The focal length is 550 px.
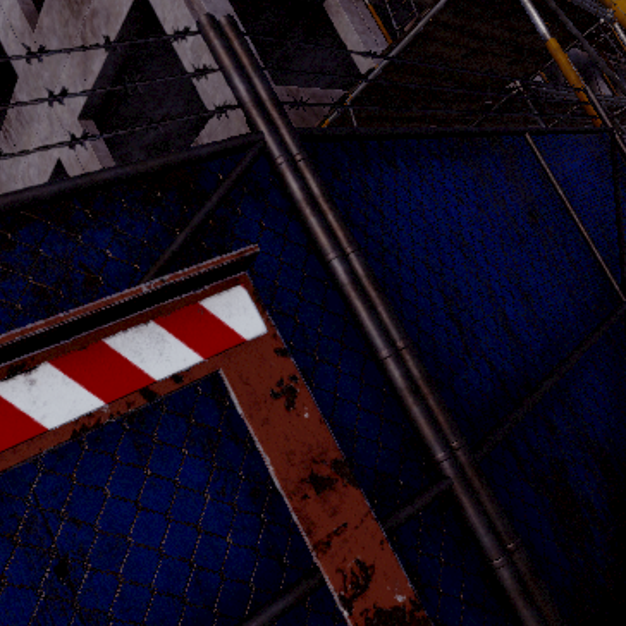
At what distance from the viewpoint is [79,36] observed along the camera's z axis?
9.25 metres

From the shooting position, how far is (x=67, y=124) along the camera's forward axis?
10198 mm

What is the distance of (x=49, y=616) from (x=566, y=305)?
236 centimetres

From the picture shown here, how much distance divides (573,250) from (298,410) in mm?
2390

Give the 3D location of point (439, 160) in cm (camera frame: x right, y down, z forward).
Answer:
(56, -66, 239)

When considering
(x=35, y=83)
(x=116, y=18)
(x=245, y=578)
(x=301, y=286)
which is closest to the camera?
(x=245, y=578)

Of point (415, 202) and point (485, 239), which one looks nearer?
point (415, 202)

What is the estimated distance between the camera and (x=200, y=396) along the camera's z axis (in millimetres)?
1421

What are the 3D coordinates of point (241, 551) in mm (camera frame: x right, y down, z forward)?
(-169, 580, 1338)

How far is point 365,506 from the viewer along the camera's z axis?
1107mm

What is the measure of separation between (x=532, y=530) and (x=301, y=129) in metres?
1.45

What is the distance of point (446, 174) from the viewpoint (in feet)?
7.79

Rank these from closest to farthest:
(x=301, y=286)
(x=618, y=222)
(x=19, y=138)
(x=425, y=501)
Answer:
(x=425, y=501) < (x=301, y=286) < (x=618, y=222) < (x=19, y=138)

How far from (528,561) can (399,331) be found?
2.42 ft

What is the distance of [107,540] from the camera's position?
4.09 ft

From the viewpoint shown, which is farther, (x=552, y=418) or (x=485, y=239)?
(x=485, y=239)

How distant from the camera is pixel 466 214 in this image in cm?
234

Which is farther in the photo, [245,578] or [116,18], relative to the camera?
[116,18]

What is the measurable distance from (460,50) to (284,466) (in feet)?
22.0

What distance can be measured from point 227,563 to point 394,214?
127cm

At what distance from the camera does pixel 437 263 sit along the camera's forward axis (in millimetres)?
2022

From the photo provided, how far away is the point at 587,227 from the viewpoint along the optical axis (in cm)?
323

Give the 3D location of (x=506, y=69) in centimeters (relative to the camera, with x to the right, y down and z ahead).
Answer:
(283, -353, 793)
